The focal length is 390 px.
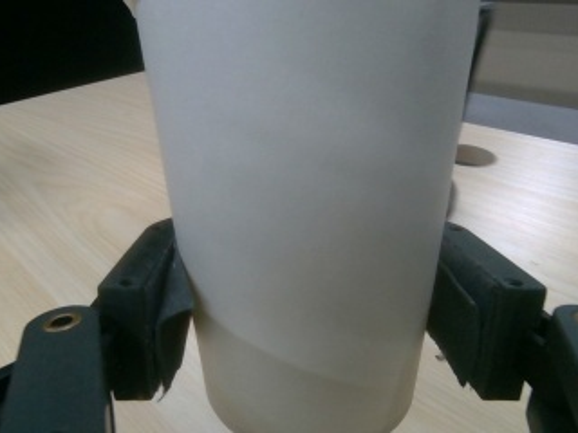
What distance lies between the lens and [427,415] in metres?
0.16

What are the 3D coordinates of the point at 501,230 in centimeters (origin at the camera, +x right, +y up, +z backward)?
(13.4, -0.9, -25.6)

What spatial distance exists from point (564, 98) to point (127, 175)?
1.58 meters

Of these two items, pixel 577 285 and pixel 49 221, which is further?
pixel 49 221

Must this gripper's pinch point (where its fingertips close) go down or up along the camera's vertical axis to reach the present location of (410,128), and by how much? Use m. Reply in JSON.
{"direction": "up", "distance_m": 0.019}

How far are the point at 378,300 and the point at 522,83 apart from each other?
1719 mm

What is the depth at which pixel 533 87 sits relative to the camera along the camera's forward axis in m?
1.46

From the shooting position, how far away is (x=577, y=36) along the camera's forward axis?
1.32 meters

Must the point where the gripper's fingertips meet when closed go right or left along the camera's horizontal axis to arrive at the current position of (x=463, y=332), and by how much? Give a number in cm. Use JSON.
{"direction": "right", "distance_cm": 3.0}

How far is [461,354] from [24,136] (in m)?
0.49

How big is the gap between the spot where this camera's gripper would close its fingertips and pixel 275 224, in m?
0.05

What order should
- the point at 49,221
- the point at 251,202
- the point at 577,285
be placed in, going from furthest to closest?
the point at 49,221 → the point at 577,285 → the point at 251,202

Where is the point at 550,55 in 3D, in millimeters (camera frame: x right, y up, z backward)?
(891, 554, -1389)

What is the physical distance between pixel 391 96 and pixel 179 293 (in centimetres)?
5.0

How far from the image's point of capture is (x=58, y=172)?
34.5 centimetres

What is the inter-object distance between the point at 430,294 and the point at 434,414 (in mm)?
102

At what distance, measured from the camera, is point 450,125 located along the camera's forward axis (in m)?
0.06

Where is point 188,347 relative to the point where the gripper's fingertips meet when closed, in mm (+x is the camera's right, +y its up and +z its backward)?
(-50, -56, -72)

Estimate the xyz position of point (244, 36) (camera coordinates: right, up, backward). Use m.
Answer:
(-0.006, 0.023, -0.051)

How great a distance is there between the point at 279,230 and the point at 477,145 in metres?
0.36

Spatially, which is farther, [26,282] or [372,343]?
[26,282]

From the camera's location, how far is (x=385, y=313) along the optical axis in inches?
2.77

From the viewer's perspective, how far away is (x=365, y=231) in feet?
0.20

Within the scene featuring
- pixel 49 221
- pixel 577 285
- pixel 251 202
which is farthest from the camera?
pixel 49 221

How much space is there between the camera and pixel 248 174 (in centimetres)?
5.8

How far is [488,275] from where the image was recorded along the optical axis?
71mm

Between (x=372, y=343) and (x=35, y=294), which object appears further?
(x=35, y=294)
